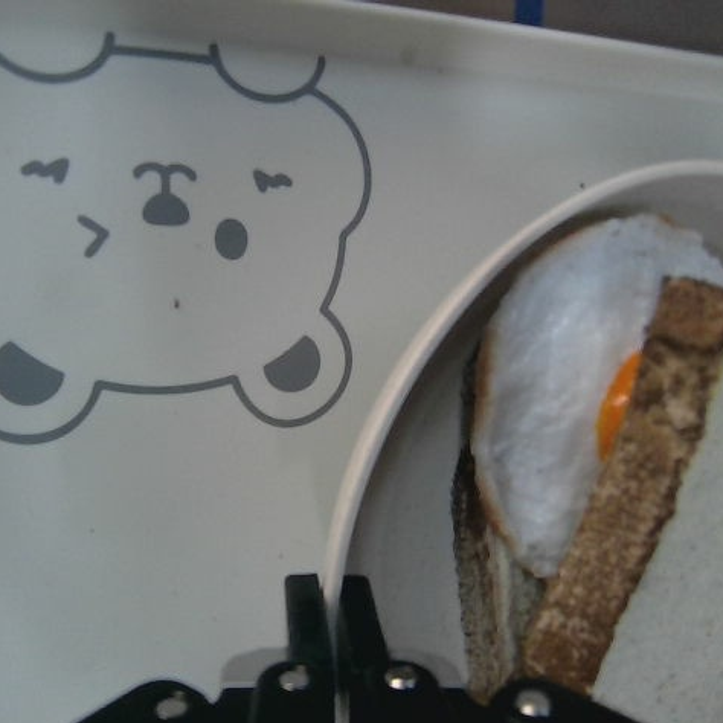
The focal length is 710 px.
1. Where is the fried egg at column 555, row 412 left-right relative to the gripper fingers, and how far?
5.2 centimeters to the right
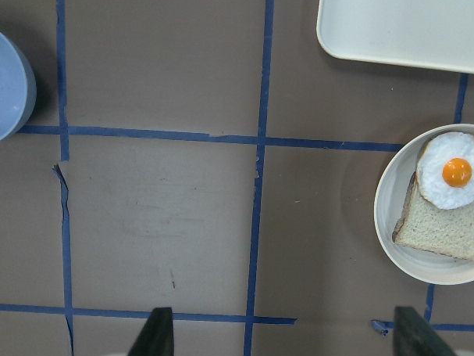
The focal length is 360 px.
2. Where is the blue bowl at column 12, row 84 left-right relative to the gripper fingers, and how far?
29.3 centimeters to the left
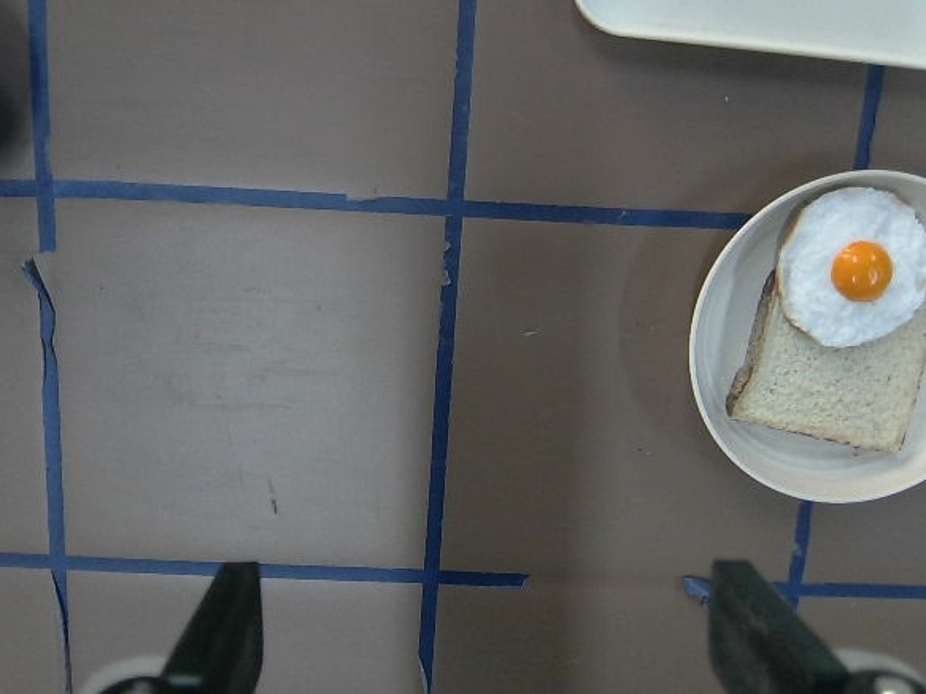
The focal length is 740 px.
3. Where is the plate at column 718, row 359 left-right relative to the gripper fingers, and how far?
16.5 centimeters to the right
